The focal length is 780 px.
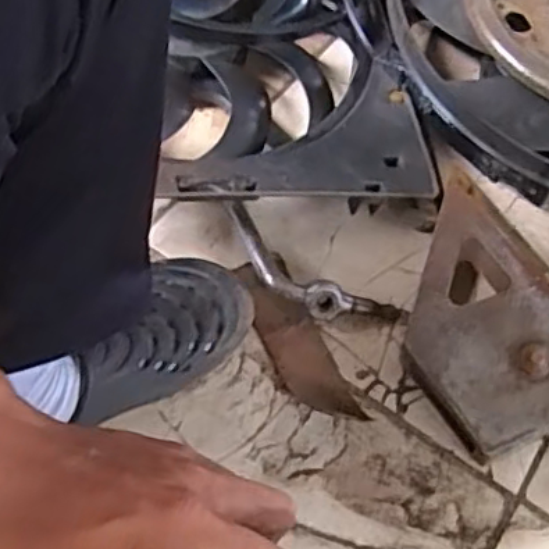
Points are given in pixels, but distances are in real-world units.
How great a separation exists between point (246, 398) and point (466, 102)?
319 millimetres

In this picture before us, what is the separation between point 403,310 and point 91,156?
35.5cm

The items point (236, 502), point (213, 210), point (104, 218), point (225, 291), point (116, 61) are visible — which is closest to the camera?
point (236, 502)

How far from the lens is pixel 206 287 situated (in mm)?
653

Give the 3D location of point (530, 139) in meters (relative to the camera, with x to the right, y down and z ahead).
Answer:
(0.225, -0.119, 0.661)

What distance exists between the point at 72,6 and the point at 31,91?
1.70 inches

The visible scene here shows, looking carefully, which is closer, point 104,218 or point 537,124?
point 104,218

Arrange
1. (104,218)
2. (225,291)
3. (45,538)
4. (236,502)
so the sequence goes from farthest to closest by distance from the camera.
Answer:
(225,291), (104,218), (236,502), (45,538)

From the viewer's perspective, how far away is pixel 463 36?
735mm

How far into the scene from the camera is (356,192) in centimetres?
67.1

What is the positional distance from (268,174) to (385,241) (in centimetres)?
13.3

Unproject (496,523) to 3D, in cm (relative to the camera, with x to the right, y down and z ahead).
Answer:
(17.9, 19.9, 62.0)

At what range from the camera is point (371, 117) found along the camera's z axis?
73.6cm

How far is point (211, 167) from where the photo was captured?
2.203 feet

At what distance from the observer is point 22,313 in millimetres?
485

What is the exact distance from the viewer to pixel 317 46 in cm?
83.0

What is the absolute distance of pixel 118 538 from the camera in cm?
29.9

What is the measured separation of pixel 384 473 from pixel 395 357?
0.098 meters

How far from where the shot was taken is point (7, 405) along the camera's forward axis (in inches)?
12.92

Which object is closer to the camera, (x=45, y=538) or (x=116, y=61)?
(x=45, y=538)

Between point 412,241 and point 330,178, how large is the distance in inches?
4.21

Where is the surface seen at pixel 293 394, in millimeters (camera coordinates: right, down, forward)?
(18, 100, 671)

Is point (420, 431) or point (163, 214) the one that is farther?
point (163, 214)
